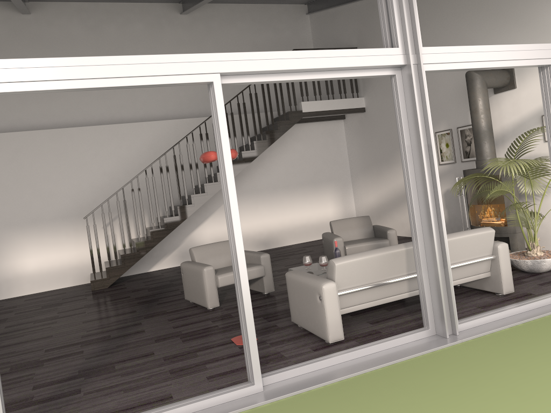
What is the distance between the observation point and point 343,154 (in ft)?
36.8

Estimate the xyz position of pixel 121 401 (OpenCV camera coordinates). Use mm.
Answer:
(-1123, 1556, 3474)

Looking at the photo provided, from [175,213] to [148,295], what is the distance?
2.21 meters

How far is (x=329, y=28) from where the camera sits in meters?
11.3

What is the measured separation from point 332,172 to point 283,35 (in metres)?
3.72

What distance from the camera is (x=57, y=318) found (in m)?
6.47

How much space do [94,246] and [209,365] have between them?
237 inches

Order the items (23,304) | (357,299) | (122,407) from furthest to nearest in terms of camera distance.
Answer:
(23,304)
(357,299)
(122,407)

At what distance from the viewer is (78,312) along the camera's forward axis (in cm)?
666

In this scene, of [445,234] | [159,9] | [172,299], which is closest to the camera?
[445,234]

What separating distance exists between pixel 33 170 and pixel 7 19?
11.0 feet

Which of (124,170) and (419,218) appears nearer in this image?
(419,218)

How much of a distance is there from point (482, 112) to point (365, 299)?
12.1 ft

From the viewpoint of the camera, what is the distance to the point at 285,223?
10639 mm

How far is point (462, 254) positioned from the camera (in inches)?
181

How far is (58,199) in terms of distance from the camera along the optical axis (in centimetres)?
900

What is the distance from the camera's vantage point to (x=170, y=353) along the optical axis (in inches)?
173

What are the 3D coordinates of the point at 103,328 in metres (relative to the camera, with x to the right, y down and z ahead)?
(-2.03, 1.65, 5.62)

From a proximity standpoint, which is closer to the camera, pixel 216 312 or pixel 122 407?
pixel 122 407

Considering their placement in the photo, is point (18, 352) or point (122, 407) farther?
point (18, 352)

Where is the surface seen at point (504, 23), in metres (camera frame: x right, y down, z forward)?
(3.25, -2.33, 6.76)

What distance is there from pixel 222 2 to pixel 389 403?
10.4 meters

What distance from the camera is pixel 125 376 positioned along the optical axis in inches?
156
